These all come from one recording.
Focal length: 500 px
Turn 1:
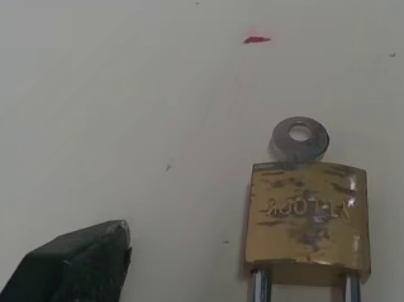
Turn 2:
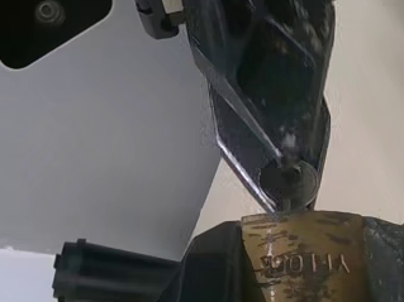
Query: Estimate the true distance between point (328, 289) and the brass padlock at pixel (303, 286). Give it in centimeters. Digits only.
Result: 0.4
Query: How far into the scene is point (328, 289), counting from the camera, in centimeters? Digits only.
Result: 8.3
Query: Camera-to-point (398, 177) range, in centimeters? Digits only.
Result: 27.6
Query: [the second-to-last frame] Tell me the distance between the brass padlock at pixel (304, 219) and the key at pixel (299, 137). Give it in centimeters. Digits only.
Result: 2.8
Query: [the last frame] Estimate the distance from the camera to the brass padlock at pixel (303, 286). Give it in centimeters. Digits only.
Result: 8.3
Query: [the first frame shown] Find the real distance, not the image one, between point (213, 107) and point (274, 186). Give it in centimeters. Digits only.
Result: 3.6
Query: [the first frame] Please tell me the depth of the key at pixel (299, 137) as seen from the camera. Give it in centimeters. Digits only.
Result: 11.5
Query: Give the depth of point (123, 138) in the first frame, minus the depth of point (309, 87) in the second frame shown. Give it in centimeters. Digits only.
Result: 3.3
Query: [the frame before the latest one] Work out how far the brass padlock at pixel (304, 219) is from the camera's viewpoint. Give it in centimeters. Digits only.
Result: 9.2
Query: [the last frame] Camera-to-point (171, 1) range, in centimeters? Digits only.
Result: 13.8
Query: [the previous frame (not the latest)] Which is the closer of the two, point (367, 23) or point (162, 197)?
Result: point (162, 197)
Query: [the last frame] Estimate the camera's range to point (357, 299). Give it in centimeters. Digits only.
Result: 8.3
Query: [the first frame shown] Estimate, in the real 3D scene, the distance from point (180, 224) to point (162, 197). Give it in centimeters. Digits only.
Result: 0.8
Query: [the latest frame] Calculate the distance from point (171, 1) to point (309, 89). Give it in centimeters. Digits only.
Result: 6.1
